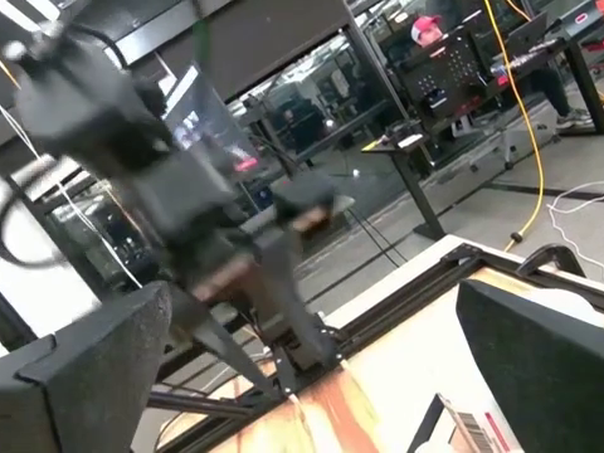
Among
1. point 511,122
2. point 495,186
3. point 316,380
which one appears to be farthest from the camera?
point 511,122

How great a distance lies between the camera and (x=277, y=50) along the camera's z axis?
3411mm

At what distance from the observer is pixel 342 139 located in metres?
3.77

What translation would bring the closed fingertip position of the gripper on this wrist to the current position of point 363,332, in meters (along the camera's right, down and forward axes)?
(0.108, 0.179, 0.656)

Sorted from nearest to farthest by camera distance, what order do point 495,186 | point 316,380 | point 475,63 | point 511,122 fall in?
point 316,380
point 475,63
point 495,186
point 511,122

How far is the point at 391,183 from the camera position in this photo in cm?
393.1

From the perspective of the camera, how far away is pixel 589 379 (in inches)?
2.71

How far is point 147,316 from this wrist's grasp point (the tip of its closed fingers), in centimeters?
4.4

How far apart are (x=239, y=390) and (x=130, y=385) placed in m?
0.83

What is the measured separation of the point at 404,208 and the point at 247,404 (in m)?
3.37

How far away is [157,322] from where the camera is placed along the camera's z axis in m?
0.10

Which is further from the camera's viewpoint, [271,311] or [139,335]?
[271,311]

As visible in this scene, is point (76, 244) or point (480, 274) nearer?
point (480, 274)

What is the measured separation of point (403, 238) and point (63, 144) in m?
3.24

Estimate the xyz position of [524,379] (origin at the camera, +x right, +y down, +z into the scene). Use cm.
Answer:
(4.5, 3.1, 8.4)

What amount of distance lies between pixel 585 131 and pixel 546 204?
1058 millimetres

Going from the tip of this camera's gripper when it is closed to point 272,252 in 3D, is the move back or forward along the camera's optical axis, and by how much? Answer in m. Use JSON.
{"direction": "forward", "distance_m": 0.143}

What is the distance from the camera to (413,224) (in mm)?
3420

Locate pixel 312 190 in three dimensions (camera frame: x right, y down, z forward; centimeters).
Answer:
(0.7, -2.4, 27.7)

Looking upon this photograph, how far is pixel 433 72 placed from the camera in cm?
232.4

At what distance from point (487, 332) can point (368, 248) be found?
3.46m

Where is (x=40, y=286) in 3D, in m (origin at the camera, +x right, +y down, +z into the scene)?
(-2.092, 0.479, 3.140)

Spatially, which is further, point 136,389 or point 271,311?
point 271,311

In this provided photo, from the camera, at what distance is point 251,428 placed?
719 mm

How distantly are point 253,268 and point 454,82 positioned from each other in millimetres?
2441

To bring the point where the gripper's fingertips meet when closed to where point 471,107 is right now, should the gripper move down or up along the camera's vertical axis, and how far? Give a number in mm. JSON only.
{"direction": "up", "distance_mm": 704}

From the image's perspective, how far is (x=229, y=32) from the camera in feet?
10.91
